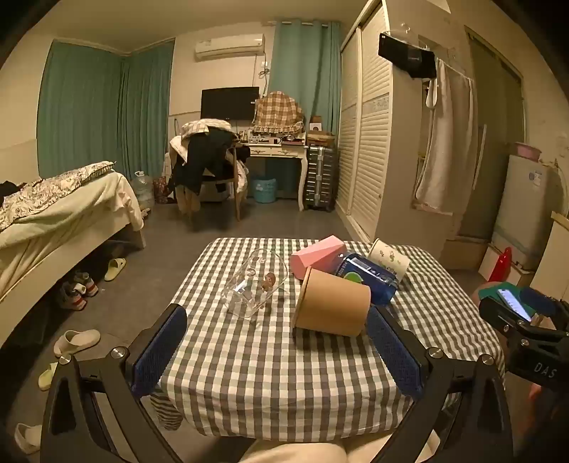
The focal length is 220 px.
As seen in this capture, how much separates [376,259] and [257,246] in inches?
10.62

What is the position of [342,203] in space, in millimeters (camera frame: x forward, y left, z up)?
(2227, -699, 423)

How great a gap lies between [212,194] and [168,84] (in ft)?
6.270

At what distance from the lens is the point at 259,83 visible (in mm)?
2185

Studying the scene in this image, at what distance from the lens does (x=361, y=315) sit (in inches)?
9.57

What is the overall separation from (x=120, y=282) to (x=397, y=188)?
177.6 cm

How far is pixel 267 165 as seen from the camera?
2.557 metres

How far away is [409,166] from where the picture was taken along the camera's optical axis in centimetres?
105.0

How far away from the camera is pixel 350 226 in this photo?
183.6 centimetres

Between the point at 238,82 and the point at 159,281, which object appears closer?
the point at 159,281

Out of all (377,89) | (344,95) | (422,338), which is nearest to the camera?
(422,338)

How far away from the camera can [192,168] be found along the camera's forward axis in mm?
1468

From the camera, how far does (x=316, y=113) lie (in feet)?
7.548

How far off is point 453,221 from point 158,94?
3.785m

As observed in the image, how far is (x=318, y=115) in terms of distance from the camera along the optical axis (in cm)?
230.7

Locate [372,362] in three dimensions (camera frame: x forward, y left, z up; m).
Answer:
(0.233, -0.124, -0.153)

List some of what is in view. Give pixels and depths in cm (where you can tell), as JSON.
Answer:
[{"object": "blue cup", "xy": [366, 278], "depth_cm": 31.0}, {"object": "glass", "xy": [254, 283]}, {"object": "brown cup", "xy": [333, 305], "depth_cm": 24.8}]

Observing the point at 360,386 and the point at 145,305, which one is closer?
the point at 360,386
